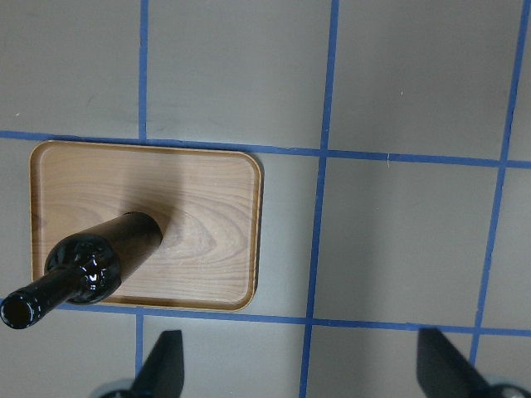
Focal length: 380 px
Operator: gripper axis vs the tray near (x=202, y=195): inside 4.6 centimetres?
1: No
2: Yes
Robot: 1
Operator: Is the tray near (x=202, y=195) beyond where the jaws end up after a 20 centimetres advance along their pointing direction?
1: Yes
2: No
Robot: 1
